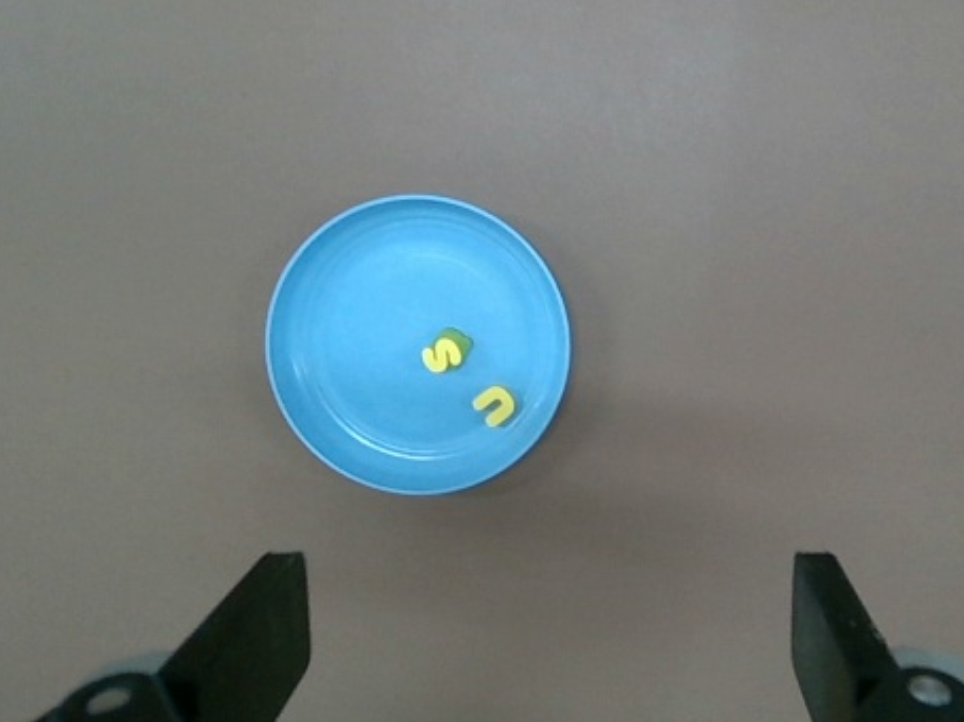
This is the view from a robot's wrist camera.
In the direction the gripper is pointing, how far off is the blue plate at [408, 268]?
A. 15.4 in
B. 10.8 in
A. 15.4 in
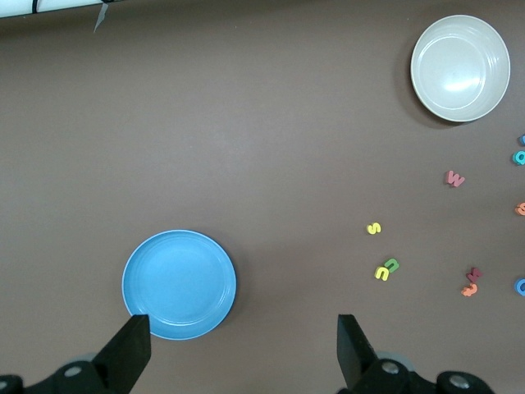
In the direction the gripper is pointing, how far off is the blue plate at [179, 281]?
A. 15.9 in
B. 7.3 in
A. 15.9 in
